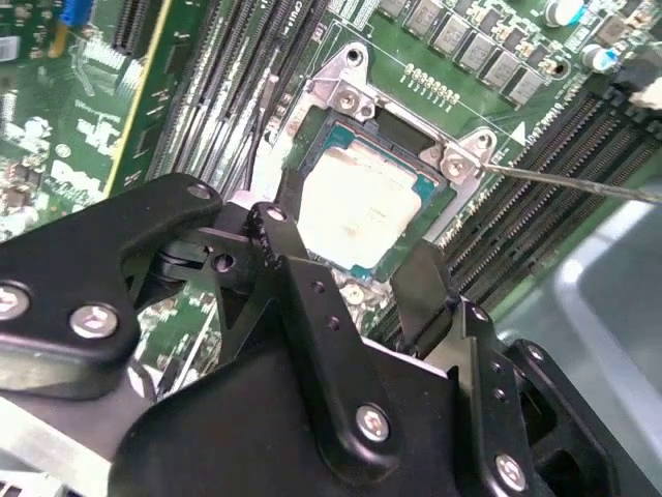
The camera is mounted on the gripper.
| the spot at pixel (529, 302) to the cpu at (362, 202) straight line | 9.2cm. |
